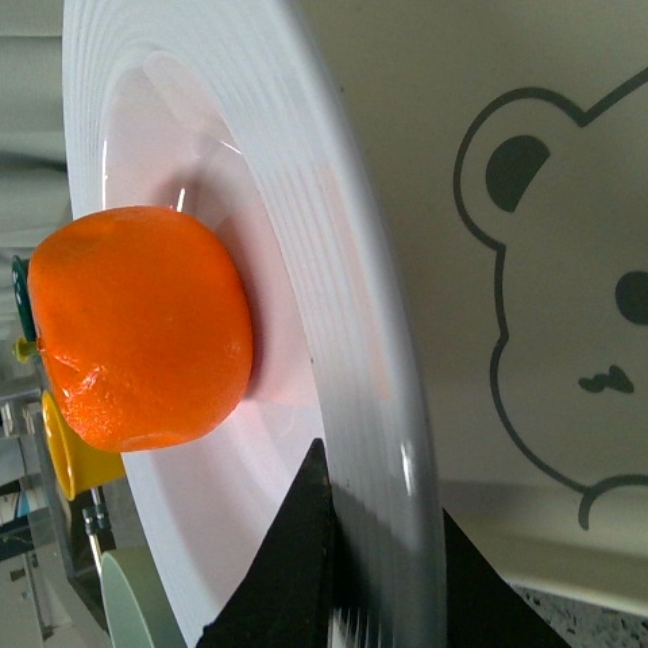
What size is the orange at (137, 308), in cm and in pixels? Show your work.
Real span ≈ 6.6 cm
Edges: (113, 210), (172, 444)
Span in pixels = √((172 − 113)² + (444 − 210)²) = 241 px
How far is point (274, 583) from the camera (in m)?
0.06
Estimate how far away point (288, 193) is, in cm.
6.9
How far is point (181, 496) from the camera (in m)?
0.20
